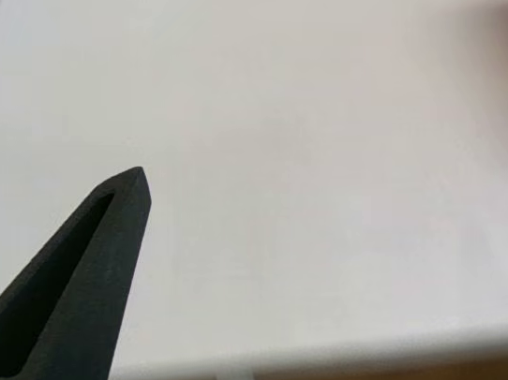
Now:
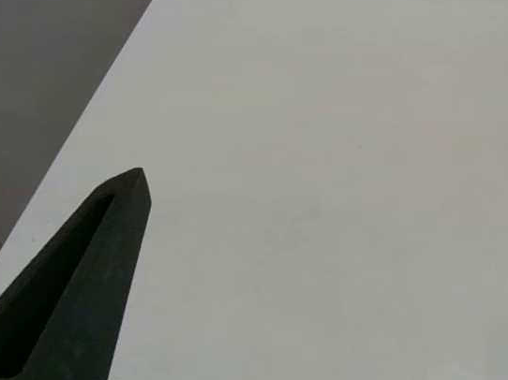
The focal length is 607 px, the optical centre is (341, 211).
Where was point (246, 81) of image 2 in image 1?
[136, 9]
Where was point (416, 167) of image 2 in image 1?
[318, 72]
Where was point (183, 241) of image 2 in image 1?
[100, 182]
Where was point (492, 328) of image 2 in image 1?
[405, 215]
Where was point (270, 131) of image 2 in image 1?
[168, 58]
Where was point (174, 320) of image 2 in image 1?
hidden
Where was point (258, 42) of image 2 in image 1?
out of view
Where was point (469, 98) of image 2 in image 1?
out of view
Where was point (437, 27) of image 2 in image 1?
out of view
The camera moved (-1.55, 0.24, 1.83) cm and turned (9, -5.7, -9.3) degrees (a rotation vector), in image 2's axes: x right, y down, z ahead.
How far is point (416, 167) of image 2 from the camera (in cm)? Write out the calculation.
Same point in image 1: (318, 72)
Lens distortion: small
Without the rotation = (318, 72) rotated by (-9, 5.7, 9.3) degrees = (393, 172)
Disparity in x = 393 − 416 = -23 px
Pixels from centre = 393 − 341 = 52 px
Depth = (focal length × move right − pixels from centre × move ahead) / disparity = (607 × (-1.55) − 52 × 1.83) / (-23) = (-940.85 − 95.16) / (-23) = -1036.01 / (-23) = 45.0 cm
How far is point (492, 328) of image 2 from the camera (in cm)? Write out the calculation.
Same point in image 1: (405, 215)
Lens distortion: small
Without the rotation = (405, 215) rotated by (-9, 5.7, 9.3) degrees = (459, 327)
Disparity in x = 459 − 492 = -33 px
Pixels from centre = 459 − 341 = 118 px
Depth = (focal length × move right − pixels from centre × move ahead) / disparity = (607 × (-1.55) − 118 × 1.83) / (-33) = (-940.85 − 215.94) / (-33) = -1156.79 / (-33) = 35.1 cm
